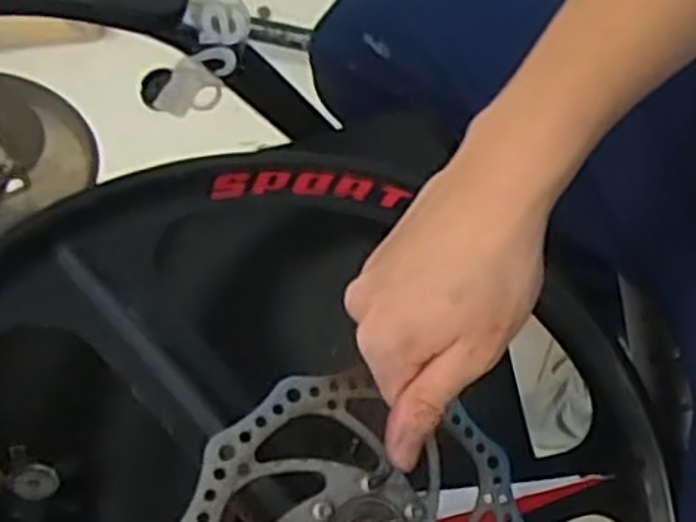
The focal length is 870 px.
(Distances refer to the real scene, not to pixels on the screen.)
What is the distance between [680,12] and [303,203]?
0.239 metres

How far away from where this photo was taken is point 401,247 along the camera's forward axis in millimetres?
368

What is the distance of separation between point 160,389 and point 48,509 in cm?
12.3

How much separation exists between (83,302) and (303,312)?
0.140m

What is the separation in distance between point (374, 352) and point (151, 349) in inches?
4.88

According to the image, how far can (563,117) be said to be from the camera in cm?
33.8

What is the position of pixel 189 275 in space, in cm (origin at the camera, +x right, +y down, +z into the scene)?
(-8.5, 0.9, 53.5)

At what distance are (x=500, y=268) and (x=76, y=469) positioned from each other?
29.5cm

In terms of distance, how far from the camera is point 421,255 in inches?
14.17

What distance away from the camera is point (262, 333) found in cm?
54.4

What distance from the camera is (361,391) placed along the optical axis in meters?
0.412

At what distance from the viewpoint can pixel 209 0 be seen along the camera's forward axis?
47.0 cm

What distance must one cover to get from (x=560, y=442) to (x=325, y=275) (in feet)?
1.380

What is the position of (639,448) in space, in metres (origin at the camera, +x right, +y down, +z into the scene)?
(0.176, 0.115, 0.501)

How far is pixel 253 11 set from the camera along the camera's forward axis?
1.164m

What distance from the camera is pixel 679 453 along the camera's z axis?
0.512 m

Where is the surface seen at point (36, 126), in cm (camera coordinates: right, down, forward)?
(-16.2, -7.3, 52.6)

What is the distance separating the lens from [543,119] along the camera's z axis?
34.0 cm
